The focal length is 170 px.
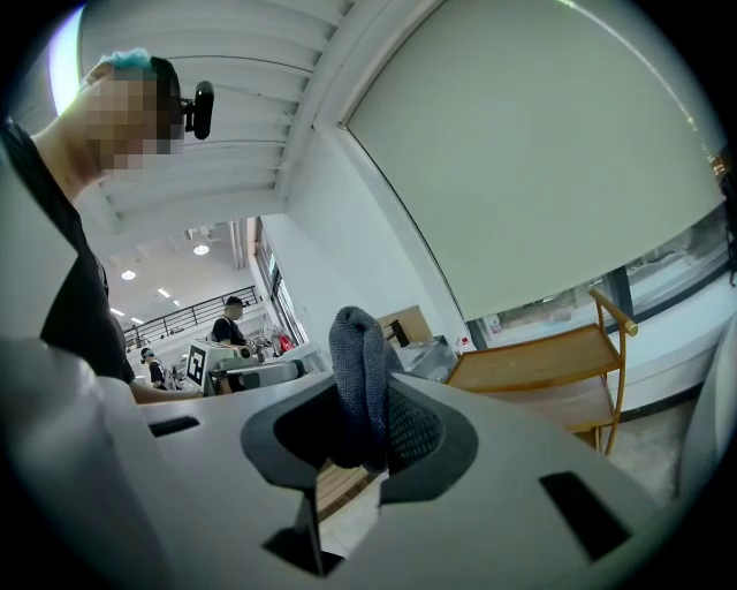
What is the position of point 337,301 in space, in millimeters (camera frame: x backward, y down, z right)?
(-1686, 121, -285)

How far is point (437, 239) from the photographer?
39.72 inches

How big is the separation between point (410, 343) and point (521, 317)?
876mm

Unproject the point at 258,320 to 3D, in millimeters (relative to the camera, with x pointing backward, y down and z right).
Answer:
(-6183, 1270, -4310)

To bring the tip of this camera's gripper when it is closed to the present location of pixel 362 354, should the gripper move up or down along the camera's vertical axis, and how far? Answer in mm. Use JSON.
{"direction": "up", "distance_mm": 18}

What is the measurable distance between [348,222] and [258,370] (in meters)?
1.209

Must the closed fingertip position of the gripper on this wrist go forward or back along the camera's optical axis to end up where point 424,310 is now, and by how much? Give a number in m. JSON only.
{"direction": "forward", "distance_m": 0.863}

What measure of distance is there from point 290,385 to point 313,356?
2018mm

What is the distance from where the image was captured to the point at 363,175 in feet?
3.368

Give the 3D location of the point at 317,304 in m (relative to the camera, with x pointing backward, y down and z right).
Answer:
(-2.116, 0.197, -0.622)

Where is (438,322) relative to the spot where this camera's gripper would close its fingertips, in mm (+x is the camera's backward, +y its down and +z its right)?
(-815, 132, 407)

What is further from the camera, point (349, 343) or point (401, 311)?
point (401, 311)

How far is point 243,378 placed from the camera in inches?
7.16

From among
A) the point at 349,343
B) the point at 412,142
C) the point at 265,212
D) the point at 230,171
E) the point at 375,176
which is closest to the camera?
the point at 349,343

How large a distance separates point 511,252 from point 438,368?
27.04 inches

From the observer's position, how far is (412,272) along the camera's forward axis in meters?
0.955

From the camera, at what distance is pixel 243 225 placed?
15.485ft

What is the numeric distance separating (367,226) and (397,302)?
1.762 feet

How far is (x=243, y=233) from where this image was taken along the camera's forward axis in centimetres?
505.9

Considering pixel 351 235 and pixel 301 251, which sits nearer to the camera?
pixel 351 235

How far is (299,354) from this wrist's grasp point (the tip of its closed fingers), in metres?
1.874

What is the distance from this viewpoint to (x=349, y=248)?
131.8 centimetres

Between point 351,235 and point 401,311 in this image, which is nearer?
point 401,311

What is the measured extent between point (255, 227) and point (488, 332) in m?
6.473

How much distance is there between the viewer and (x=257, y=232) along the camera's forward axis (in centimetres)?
522.2

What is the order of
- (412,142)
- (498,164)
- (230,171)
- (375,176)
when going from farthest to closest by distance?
(230,171) → (375,176) → (412,142) → (498,164)

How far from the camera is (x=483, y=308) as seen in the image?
90.2cm
